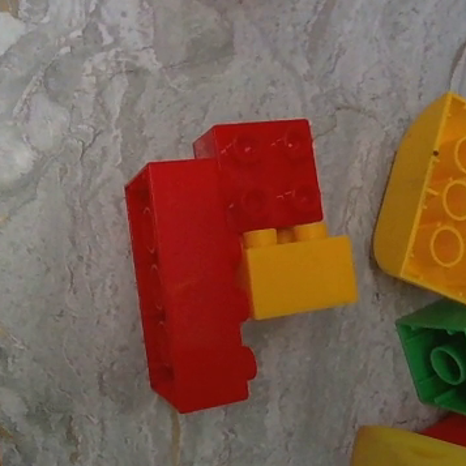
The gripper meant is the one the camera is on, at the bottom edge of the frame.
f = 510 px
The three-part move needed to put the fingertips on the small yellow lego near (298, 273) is 33 millimeters to the right, 10 millimeters up and 53 millimeters forward.
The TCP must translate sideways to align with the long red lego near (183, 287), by 2 millimeters to the right.
